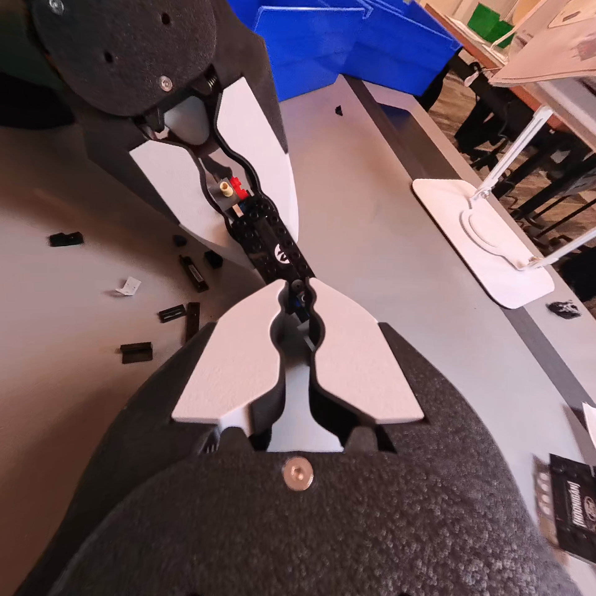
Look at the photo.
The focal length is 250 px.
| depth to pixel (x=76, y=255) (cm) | 17 |
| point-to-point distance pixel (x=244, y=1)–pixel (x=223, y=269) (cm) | 52 |
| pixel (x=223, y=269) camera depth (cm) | 21 |
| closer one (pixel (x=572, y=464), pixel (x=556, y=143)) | pixel (x=572, y=464) |
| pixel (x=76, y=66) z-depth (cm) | 11 |
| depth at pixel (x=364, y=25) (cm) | 43 |
